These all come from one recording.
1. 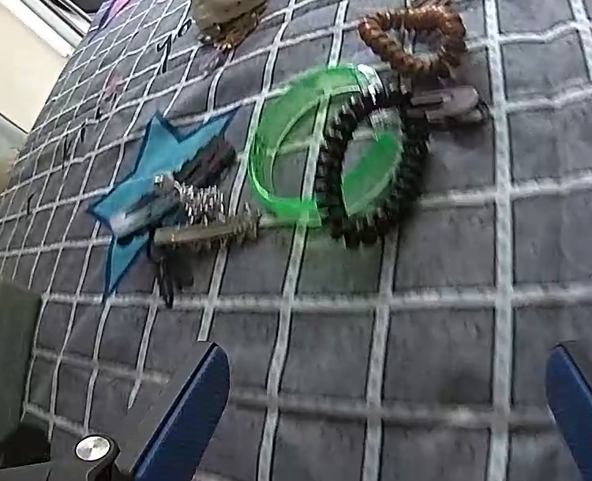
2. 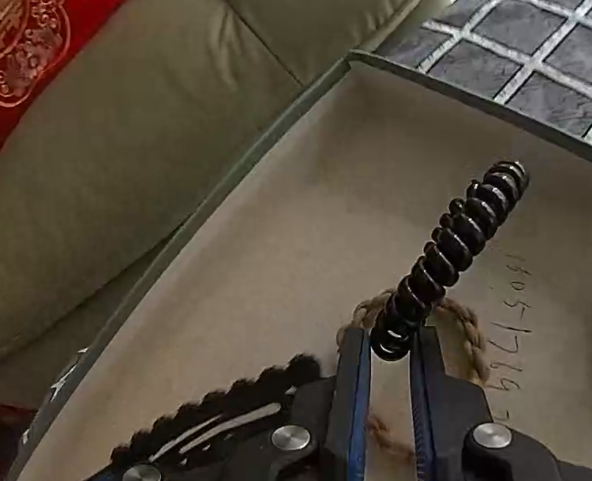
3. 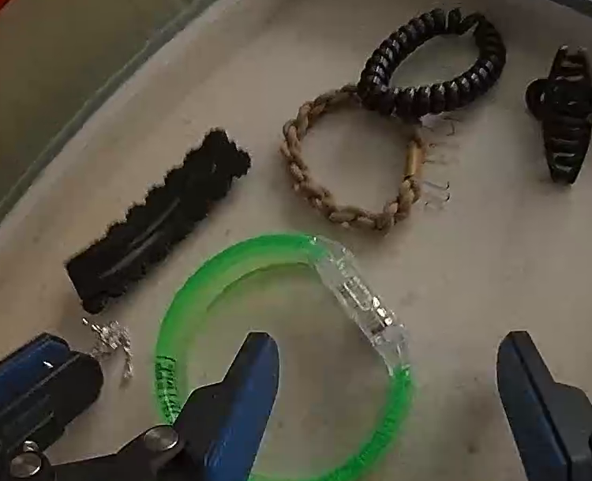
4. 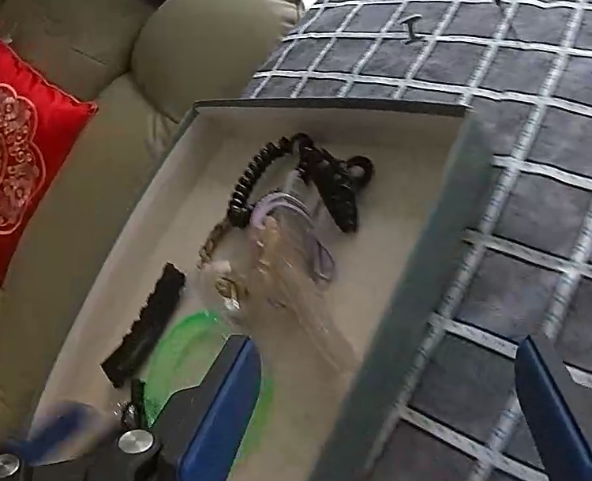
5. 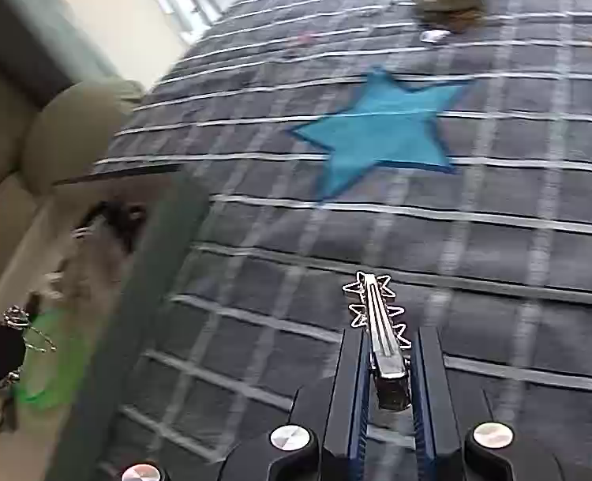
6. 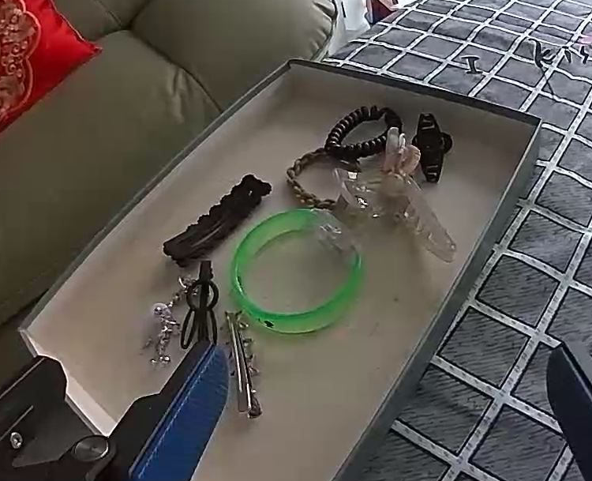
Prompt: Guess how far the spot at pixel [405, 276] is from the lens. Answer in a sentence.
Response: The spot at pixel [405, 276] appears at a camera distance of 260 mm.

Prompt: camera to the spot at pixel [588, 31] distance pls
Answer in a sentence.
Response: The camera sees the spot at pixel [588, 31] at a depth of 375 mm.

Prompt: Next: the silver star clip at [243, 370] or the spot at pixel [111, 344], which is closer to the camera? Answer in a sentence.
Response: Depth-wise, of the silver star clip at [243, 370] and the spot at pixel [111, 344], the nearer is the silver star clip at [243, 370].

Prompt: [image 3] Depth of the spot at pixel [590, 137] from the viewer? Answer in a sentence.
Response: The camera sees the spot at pixel [590, 137] at a depth of 128 mm.

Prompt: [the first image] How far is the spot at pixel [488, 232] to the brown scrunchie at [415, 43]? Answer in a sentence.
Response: The actual distance between the spot at pixel [488, 232] and the brown scrunchie at [415, 43] is close to 110 mm.

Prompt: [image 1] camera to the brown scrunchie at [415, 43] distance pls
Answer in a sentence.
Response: Measured from the camera, the brown scrunchie at [415, 43] is 216 mm away.

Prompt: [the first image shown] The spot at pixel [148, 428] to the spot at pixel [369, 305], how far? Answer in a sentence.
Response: Between the spot at pixel [148, 428] and the spot at pixel [369, 305], the distance is 103 mm.

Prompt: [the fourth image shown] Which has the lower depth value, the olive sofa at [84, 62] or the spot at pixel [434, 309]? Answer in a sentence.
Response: Measured from the camera, the closer of the olive sofa at [84, 62] and the spot at pixel [434, 309] is the spot at pixel [434, 309].

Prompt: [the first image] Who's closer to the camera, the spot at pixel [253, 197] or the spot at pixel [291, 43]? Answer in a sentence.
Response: In the depth comparison of the spot at pixel [253, 197] and the spot at pixel [291, 43], the closer one is the spot at pixel [253, 197].

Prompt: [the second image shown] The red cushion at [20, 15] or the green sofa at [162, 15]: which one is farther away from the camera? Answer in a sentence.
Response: Of the red cushion at [20, 15] and the green sofa at [162, 15], the more distant from the viewpoint is the red cushion.

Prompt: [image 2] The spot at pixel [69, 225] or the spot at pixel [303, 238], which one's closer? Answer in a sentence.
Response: Looking at the spot at pixel [303, 238] and the spot at pixel [69, 225], what sits nearer the lens is the spot at pixel [303, 238].

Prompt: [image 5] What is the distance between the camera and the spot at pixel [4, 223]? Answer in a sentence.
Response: The spot at pixel [4, 223] appears at a camera distance of 763 mm.

